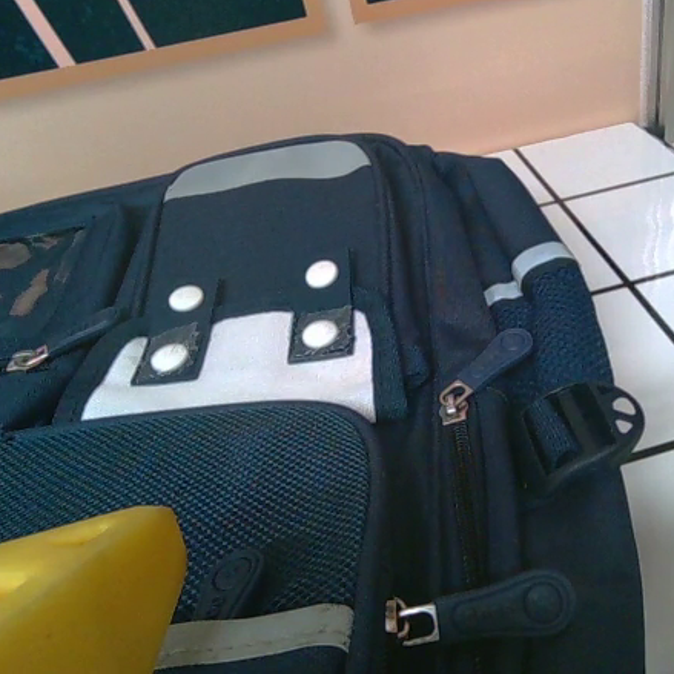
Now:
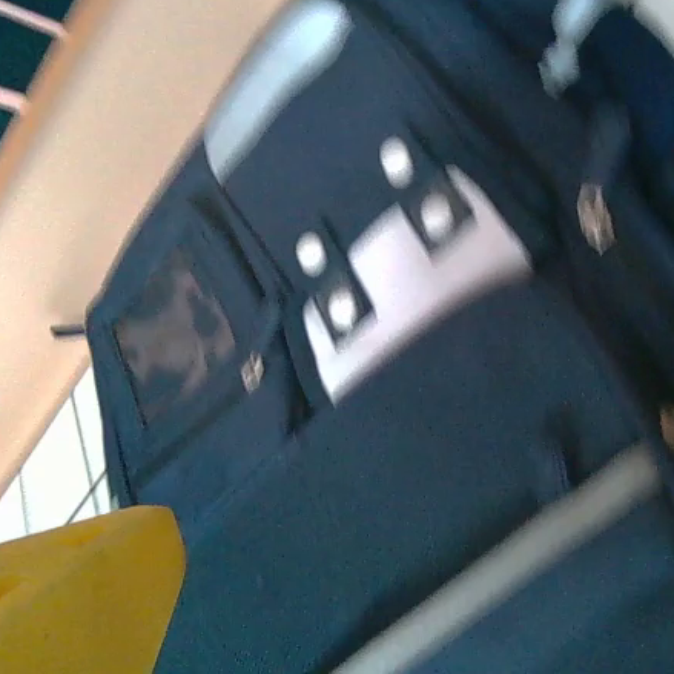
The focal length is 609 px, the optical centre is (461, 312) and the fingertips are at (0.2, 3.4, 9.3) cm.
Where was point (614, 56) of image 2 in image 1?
[549, 300]
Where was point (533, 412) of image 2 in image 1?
[264, 525]
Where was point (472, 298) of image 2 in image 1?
[294, 404]
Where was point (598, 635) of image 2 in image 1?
out of view
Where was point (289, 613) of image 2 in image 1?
out of view
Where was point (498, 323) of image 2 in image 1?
[300, 432]
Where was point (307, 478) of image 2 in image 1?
out of view
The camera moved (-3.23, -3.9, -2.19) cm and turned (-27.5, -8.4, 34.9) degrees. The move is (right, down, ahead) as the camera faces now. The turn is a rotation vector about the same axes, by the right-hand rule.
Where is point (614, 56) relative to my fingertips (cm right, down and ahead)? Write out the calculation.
In image 1: (549, 300)
Lens distortion: small
With the camera's turn undone = (549, 300) rotated by (27.5, 8.4, -34.9) degrees = (533, -99)
Parallax in y = -99 - 56 = -155 px
Pixels from centre = -99 - 312 = -411 px
Depth = (focal length · move down - pixels from centre · move ahead) / parallax = (609 · (-3.9) - (-411) · (-2.19)) / (-155) = (-2375.1 - 900.09) / (-155) = -3275.19 / (-155) = 21.1 cm
Right of the camera = (x - centre x) · depth / focal length = (614 - 461) · 21.1 / 609 = 5.3 cm
Down from the camera = (y - centre y) · depth / focal length = (56 - 312) · 21.1 / 609 = -8.9 cm
Offset = (right, down, depth) - fingertips = (5.3, -8.9, 21.1) - (0.2, 3.4, 9.3) = (5.1, -12.3, 11.8) cm
If I closed now, would that point be between the fingertips? no
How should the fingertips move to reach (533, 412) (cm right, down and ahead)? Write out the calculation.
In image 1: (264, 525)
Lens distortion: small
With the camera's turn undone = (264, 525) rotated by (27.5, 8.4, -34.9) degrees = (424, 280)
Parallax in y = 280 - 412 = -132 px
Pixels from centre = 280 - 312 = -32 px
Depth = (focal length · move down - pixels from centre · move ahead) / parallax = (609 · (-3.9) - (-32) · (-2.19)) / (-132) = (-2375.1 - 70.08) / (-132) = -2445.18 / (-132) = 18.5 cm
Right of the camera = (x - centre x) · depth / focal length = (533 - 461) · 18.5 / 609 = 2.2 cm
Down from the camera = (y - centre y) · depth / focal length = (412 - 312) · 18.5 / 609 = 3.0 cm
Offset = (right, down, depth) - fingertips = (2.2, 3.0, 18.5) - (0.2, 3.4, 9.3) = (2.0, -0.4, 9.2) cm
If I closed now, would that point be between the fingertips? no
